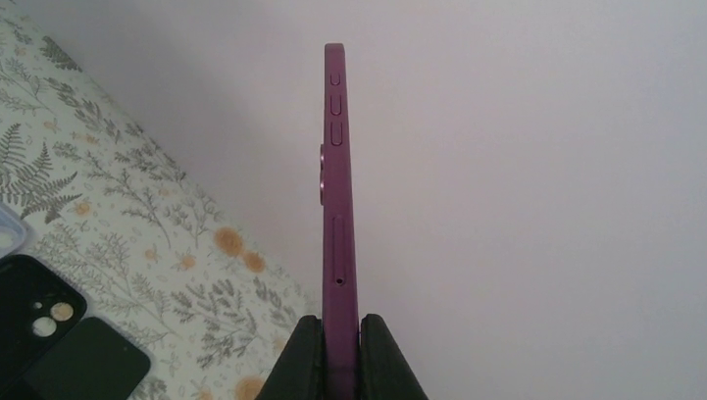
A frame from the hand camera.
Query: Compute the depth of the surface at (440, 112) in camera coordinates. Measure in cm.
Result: 40.9 centimeters
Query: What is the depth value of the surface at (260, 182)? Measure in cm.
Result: 50.5 centimeters
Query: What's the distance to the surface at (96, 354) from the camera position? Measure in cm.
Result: 33.3 centimeters
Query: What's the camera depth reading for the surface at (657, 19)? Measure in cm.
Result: 32.4 centimeters
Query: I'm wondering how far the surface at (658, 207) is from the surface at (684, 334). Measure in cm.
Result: 15.0 centimeters
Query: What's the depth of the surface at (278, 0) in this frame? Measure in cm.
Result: 40.7 centimeters
